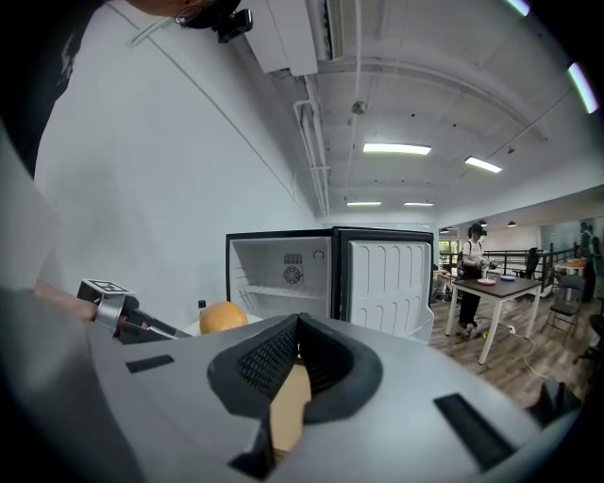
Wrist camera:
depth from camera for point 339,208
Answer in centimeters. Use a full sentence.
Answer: From the viewpoint of this photo, point 339,208 is 488.8 centimeters away.
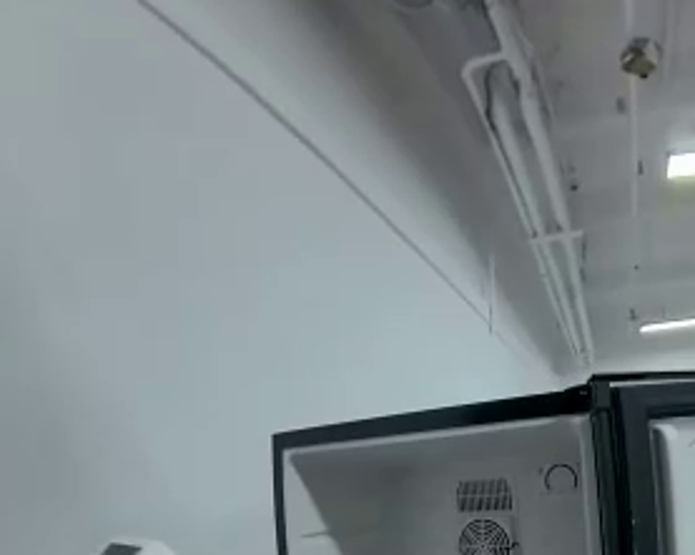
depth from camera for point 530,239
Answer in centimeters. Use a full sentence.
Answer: From the viewpoint of this photo, point 530,239 is 242.9 centimeters away.
